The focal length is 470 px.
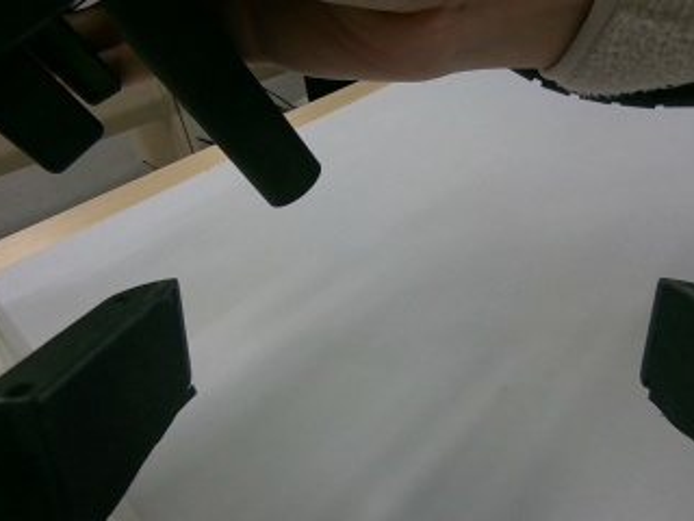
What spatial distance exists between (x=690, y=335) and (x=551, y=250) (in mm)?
260

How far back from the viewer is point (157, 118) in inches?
63.04

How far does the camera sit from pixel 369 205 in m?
0.395

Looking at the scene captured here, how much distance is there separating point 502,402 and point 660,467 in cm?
7.2

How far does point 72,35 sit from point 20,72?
0.044 meters

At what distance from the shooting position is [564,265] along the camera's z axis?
0.308 metres

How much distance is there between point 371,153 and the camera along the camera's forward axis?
0.475 m

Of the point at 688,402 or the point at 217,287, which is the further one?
the point at 217,287

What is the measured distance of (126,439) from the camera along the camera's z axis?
0.073 m

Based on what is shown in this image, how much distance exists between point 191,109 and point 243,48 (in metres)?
0.025

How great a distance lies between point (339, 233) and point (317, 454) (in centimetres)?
18.3

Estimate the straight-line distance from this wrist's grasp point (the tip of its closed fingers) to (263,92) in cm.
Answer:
8.5

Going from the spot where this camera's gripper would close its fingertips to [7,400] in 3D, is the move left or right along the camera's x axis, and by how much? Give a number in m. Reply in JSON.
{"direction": "left", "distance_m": 0.056}

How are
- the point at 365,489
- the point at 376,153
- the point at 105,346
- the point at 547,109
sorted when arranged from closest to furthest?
the point at 105,346
the point at 365,489
the point at 376,153
the point at 547,109

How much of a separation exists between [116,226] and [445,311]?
291 mm

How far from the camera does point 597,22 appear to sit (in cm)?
12.2

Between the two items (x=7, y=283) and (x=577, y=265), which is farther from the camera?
(x=7, y=283)

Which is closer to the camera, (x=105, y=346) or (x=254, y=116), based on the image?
(x=105, y=346)

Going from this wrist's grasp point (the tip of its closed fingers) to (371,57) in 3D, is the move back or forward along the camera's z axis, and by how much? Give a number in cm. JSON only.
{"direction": "forward", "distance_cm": 2.2}

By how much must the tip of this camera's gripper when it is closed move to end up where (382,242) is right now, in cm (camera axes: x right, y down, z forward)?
(1.0, -2.1, 23.9)

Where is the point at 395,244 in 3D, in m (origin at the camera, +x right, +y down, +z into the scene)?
(0.037, -0.012, 0.348)

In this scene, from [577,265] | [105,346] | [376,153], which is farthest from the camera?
[376,153]

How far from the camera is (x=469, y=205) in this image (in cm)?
37.9

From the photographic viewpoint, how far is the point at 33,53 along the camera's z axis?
16.4 cm

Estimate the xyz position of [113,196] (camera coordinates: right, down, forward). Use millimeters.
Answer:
(-240, -66, 501)

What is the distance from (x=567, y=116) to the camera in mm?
502

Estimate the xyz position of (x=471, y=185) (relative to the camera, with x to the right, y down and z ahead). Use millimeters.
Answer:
(109, -65, 403)
